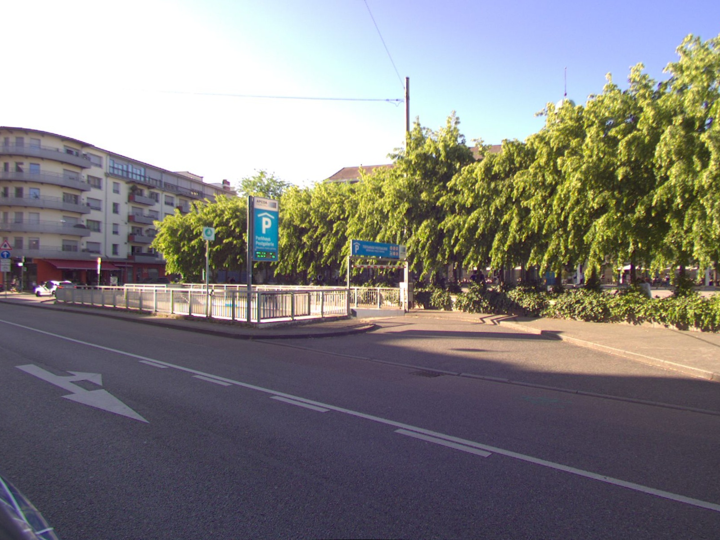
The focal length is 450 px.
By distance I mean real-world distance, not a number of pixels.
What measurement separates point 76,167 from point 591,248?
59811 mm

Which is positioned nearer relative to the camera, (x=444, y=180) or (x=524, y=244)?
(x=524, y=244)

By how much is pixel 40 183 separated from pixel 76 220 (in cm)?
637

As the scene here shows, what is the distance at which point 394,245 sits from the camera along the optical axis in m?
18.6

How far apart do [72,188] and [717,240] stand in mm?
62566

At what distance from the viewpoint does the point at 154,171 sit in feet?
227

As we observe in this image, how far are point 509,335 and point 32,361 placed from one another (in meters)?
10.9

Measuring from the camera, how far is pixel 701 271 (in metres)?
11.2

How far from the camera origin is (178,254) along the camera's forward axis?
116ft

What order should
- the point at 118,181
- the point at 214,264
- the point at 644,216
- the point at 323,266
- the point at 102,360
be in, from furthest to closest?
the point at 118,181
the point at 214,264
the point at 323,266
the point at 644,216
the point at 102,360

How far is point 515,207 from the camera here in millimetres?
15909

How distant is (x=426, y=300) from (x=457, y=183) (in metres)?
5.54

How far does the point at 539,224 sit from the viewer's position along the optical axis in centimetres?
1496

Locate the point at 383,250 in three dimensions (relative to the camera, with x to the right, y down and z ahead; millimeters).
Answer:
(942, -741, 18018)

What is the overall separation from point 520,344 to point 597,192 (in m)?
6.23

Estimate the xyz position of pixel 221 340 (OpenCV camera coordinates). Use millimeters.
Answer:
(-3676, 1833, 11953)

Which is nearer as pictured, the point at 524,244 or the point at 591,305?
the point at 591,305

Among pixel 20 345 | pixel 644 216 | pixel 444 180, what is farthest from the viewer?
pixel 444 180

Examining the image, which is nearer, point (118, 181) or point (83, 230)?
point (83, 230)

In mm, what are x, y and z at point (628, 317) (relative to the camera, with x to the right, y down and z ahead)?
(8044, 1399, 13386)

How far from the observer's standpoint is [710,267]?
37.5 feet

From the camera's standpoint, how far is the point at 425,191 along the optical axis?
19.4m

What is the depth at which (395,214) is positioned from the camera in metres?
20.8
